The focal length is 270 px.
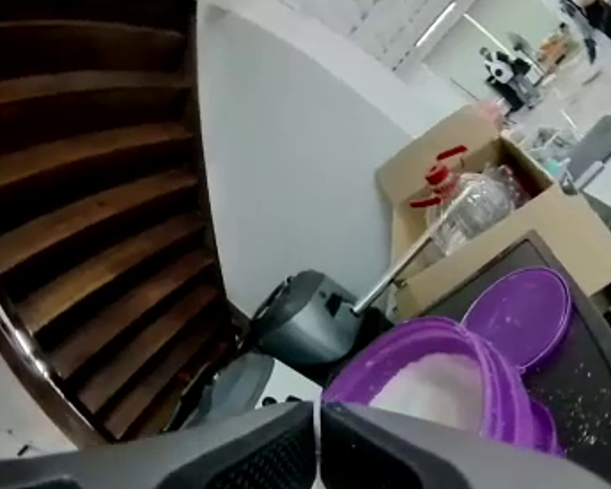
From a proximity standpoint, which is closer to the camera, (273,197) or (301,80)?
(301,80)

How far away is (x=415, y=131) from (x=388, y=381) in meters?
1.349

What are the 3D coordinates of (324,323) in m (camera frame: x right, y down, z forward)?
(0.089, 0.363, 1.200)

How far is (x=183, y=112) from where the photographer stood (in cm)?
147.3

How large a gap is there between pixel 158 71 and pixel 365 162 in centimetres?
123.2

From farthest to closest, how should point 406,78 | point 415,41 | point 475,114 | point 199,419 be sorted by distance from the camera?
point 406,78, point 415,41, point 475,114, point 199,419

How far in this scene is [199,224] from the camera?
5.588 ft

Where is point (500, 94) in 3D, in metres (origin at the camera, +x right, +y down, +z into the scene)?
(3.852, -3.120, 4.368)

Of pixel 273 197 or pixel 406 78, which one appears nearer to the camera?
pixel 273 197

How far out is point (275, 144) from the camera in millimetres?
1454

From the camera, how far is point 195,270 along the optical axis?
5.625 feet

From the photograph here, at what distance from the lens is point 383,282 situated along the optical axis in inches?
29.77

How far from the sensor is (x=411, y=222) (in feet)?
3.800

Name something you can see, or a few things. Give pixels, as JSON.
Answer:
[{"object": "tub", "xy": [491, 355]}]

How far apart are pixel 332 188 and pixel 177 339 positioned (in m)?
1.448

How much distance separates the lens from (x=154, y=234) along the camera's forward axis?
56.72 inches

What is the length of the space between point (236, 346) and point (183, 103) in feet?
6.201

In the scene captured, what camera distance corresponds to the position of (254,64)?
1316 millimetres
